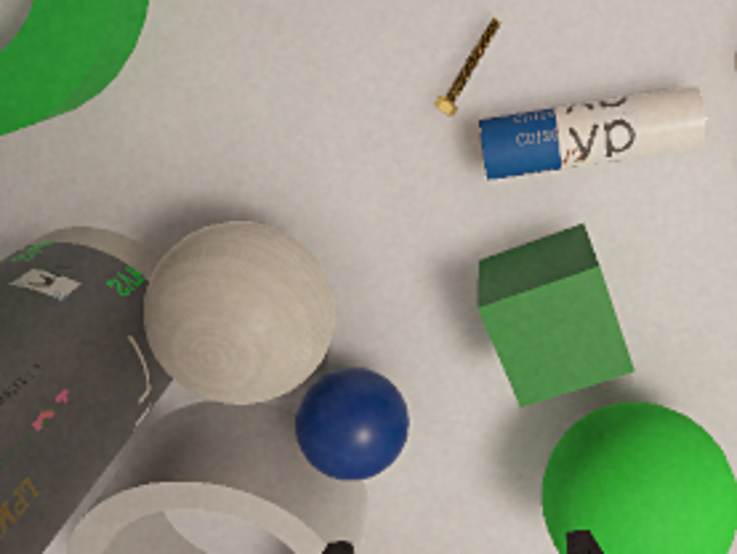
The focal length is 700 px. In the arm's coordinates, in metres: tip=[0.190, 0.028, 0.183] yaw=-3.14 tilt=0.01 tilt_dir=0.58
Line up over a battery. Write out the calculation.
Battery: at (594, 131)
Where the gripper would land: (472, 270)
Offset right in the picture ~ 0.038 m
Offset up in the picture ~ 0.049 m
Picture right, in the arm's axes = (cos(yaw), sin(yaw)) = (cos(-3.14), sin(-3.14)) = (-1.000, -0.002)
Picture up, in the arm's axes = (-sin(yaw), cos(yaw)) = (0.002, -1.000)
Move = offset right * picture right + offset up * picture up = 0.038 * (-1.000, -0.002) + 0.049 * (0.002, -1.000) = (-0.038, -0.049) m
Goal = tip + move = (0.190, 0.028) + (-0.038, -0.049) = (0.152, -0.021) m
Length of the move = sqrt((-0.038)**2 + (-0.049)**2) = 0.062 m
Lined up already (within 0.02 m)? 0.062 >= 0.02, so no
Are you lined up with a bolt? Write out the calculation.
Bolt: at (466, 70)
Where the gripper would land: (472, 270)
Offset right in the picture ~ 0.002 m
Offset up in the picture ~ 0.067 m
Picture right, in the arm's axes = (cos(yaw), sin(yaw)) = (cos(-3.14), sin(-3.14)) = (-1.000, -0.002)
Picture up, in the arm's axes = (-sin(yaw), cos(yaw)) = (0.002, -1.000)
Move = offset right * picture right + offset up * picture up = 0.002 * (-1.000, -0.002) + 0.067 * (0.002, -1.000) = (-0.002, -0.067) m
Goal = tip + move = (0.190, 0.028) + (-0.002, -0.067) = (0.188, -0.039) m
Length of the move = sqrt((-0.002)**2 + (-0.067)**2) = 0.067 m
Lined up (within 0.02 m)? 0.067 >= 0.02, so no
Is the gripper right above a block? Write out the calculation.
Block: at (552, 318)
Where the gripper would land: (472, 270)
Offset right in the picture ~ 0.024 m
Offset up in the picture ~ 0.000 m
Picture right, in the arm's axes = (cos(yaw), sin(yaw)) = (cos(-3.14), sin(-3.14)) = (-1.000, -0.002)
Picture up, in the arm's axes = (-sin(yaw), cos(yaw)) = (0.002, -1.000)
Move = offset right * picture right + offset up * picture up = 0.024 * (-1.000, -0.002) + 0.000 * (0.002, -1.000) = (-0.024, 0.000) m
Goal = tip + move = (0.190, 0.028) + (-0.024, 0.000) = (0.166, 0.028) m
Length of the move = sqrt((-0.024)**2 + 0.000**2) = 0.024 m
Lined up (within 0.02 m)? 0.024 >= 0.02, so no
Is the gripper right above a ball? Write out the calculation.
Ball: at (352, 424)
Where the gripper would land: (472, 270)
Offset right in the picture ~ -0.041 m
Offset up in the picture ~ -0.037 m
Picture right, in the arm's axes = (cos(yaw), sin(yaw)) = (cos(-3.14), sin(-3.14)) = (-1.000, -0.002)
Picture up, in the arm's axes = (-sin(yaw), cos(yaw)) = (0.002, -1.000)
Move = offset right * picture right + offset up * picture up = -0.041 * (-1.000, -0.002) + (-0.037) * (0.002, -1.000) = (0.041, 0.037) m
Goal = tip + move = (0.190, 0.028) + (0.041, 0.037) = (0.231, 0.065) m
Length of the move = sqrt(0.041**2 + 0.037**2) = 0.055 m
Lined up (within 0.02 m)? 0.055 >= 0.02, so no
